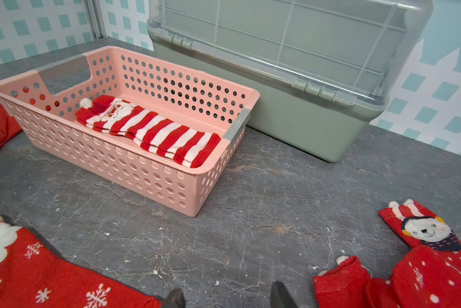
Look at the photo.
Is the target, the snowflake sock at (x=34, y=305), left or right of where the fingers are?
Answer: left
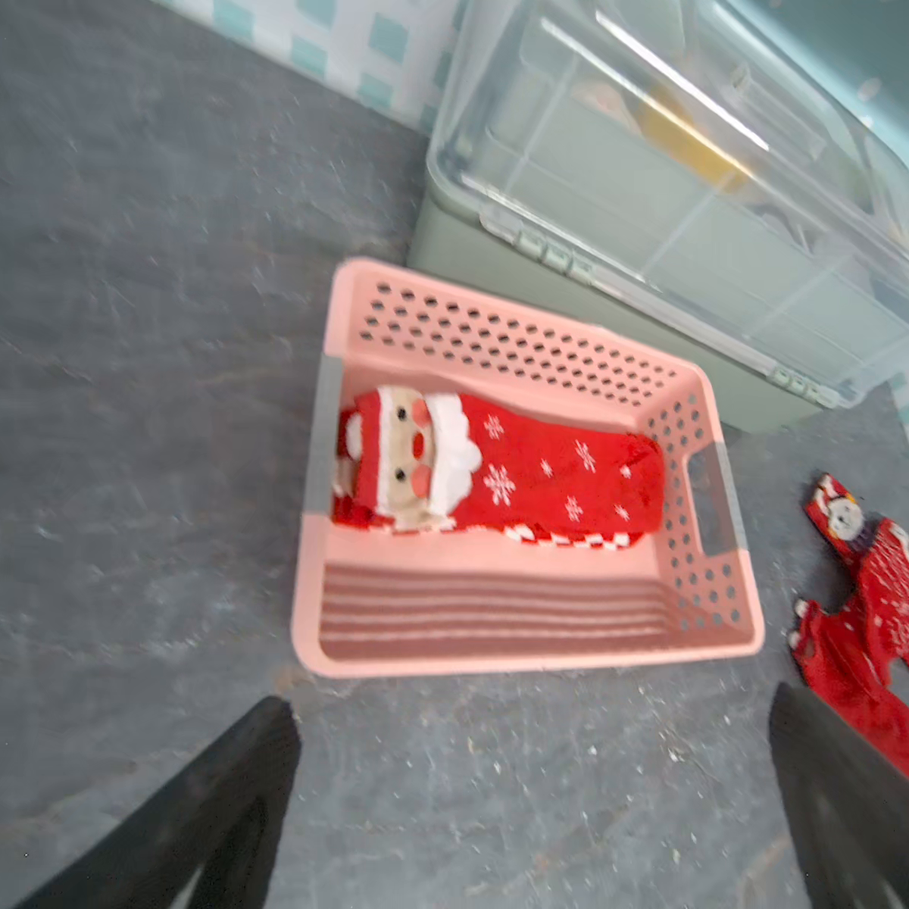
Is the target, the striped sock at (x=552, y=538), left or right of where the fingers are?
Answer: right
